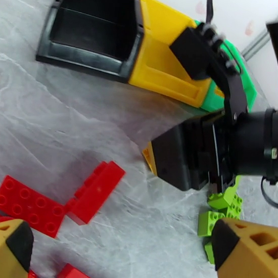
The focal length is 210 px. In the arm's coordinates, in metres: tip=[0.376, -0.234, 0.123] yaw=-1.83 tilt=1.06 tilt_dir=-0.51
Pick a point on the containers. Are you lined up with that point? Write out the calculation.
Containers: at (157, 61)
Spot straight below the gripper: (74, 235)
Error right in the image ≈ 0.115 m
Error up in the image ≈ 0.278 m
Image right, in the arm's axes = (cos(yaw), sin(yaw)) = (cos(-1.83), sin(-1.83)) = (-0.256, -0.967)
Image up, in the arm's axes = (-sin(yaw), cos(yaw)) = (0.967, -0.256)
Move = error right × image right + error up × image up = 0.115 × (-0.256, -0.967) + 0.278 × (0.967, -0.256) = (0.239, -0.182) m
New position = tip + move = (0.376, -0.234) + (0.239, -0.182) = (0.615, -0.416) m
Distance to move = √(0.239² + (-0.182)²) = 0.300 m
Lined up (within 0.02 m)? 0.300 ≥ 0.02, so no
